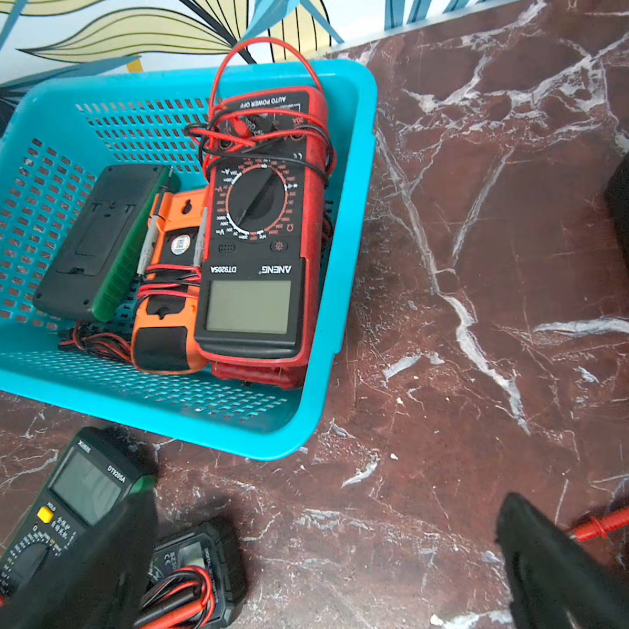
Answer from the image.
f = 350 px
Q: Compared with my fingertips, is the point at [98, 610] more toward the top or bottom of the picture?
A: bottom
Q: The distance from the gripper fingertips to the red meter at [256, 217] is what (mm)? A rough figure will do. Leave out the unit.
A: 196
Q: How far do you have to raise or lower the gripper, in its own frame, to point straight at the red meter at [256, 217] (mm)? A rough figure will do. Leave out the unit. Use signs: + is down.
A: -30
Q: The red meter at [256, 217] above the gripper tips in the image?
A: yes
